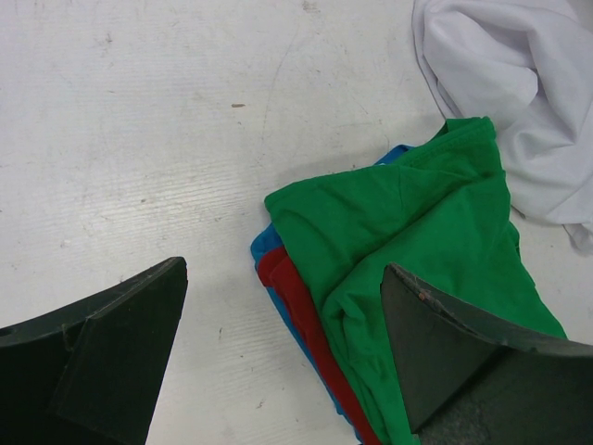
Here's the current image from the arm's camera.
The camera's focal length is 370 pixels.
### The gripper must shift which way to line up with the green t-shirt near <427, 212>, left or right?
right

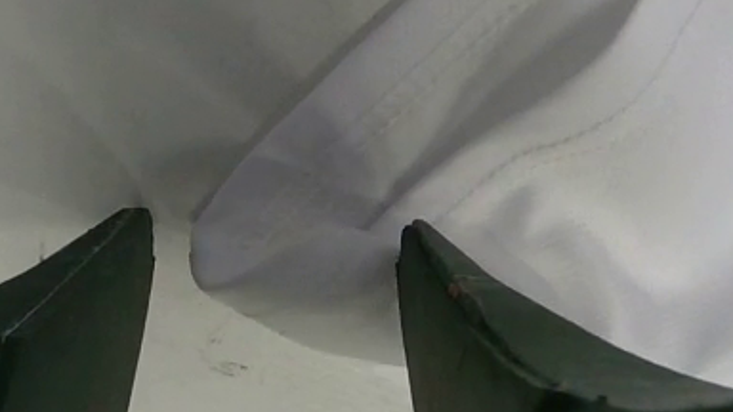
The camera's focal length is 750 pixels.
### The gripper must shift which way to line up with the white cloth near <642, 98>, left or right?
right

